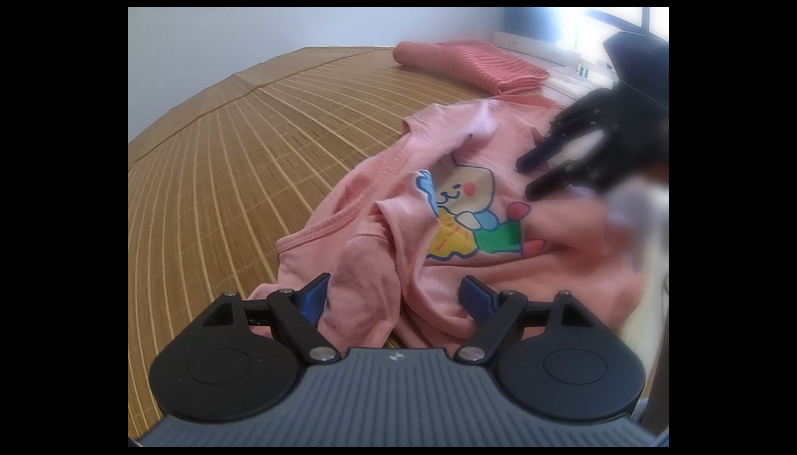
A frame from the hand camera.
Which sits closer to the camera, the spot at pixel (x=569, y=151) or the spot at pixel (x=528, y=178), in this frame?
the spot at pixel (x=528, y=178)
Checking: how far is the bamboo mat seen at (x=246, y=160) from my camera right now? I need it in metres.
0.291 m
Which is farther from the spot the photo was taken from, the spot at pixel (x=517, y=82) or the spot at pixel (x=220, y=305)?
the spot at pixel (x=517, y=82)
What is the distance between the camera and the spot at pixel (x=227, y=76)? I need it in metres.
1.071 m
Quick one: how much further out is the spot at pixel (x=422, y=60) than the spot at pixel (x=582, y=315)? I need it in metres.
0.387 m
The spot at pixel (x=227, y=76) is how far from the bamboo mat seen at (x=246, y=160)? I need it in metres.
1.384 m
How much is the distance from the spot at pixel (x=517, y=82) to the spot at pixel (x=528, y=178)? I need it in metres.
0.278 m
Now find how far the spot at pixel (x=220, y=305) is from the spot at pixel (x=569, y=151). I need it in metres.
0.374 m
